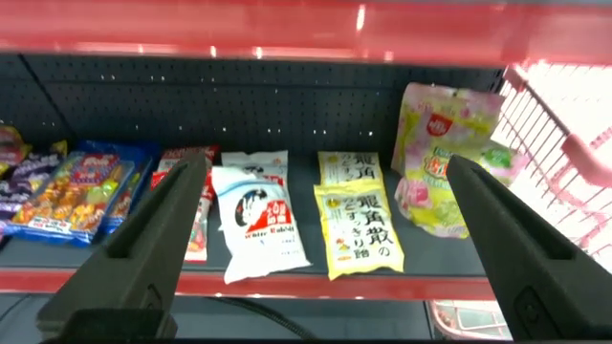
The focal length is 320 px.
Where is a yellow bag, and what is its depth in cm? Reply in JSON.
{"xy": [354, 225], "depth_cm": 51.8}
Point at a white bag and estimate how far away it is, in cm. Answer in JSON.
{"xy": [253, 220], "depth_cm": 50.0}
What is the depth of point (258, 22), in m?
0.213
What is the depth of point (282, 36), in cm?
21.6
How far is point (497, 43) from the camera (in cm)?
21.4
